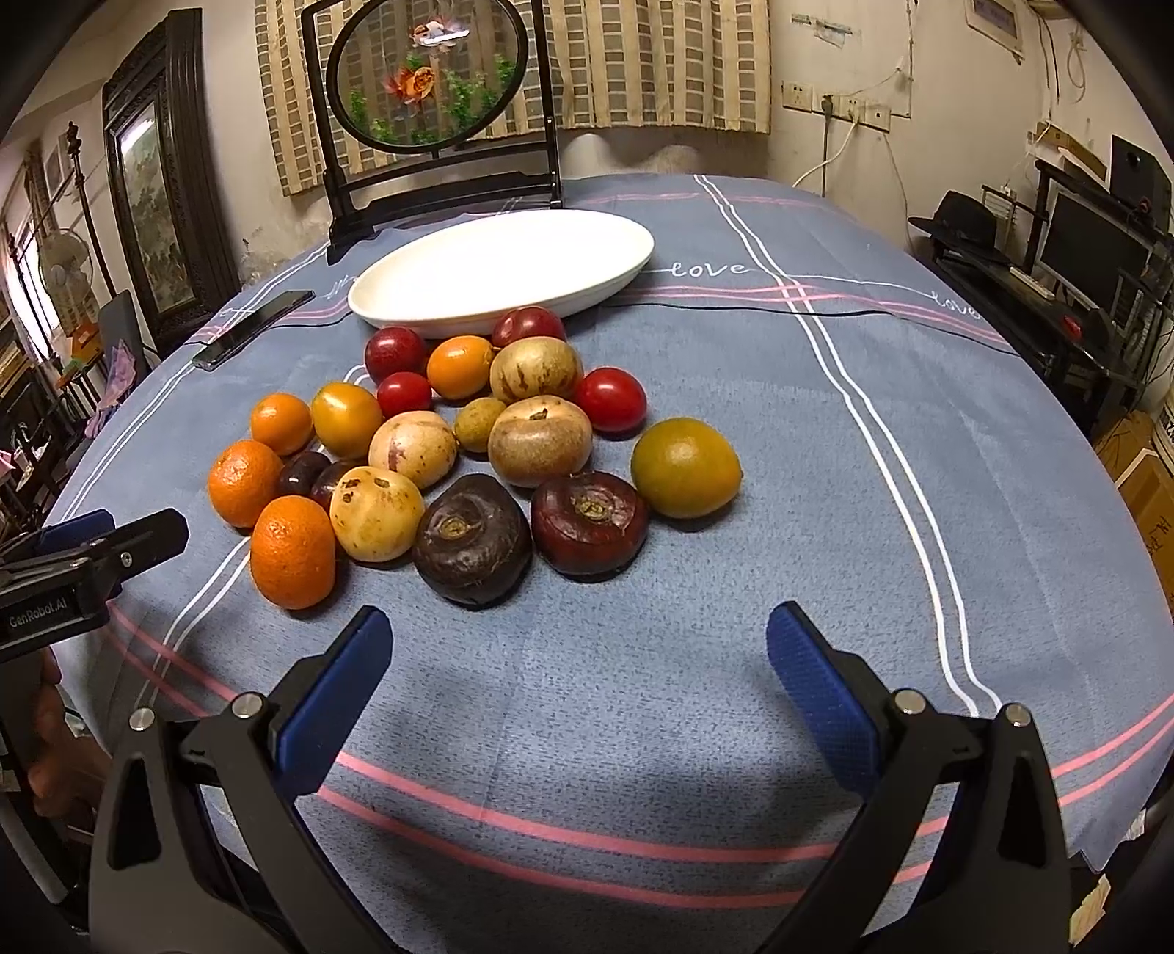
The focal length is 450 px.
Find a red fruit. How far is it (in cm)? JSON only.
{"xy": [609, 395], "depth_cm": 19.8}
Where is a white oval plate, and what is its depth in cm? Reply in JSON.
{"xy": [450, 282], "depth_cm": 36.5}
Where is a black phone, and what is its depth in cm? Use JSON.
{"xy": [250, 326], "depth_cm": 38.4}
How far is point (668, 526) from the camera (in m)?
0.169
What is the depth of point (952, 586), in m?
0.131
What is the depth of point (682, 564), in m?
0.157
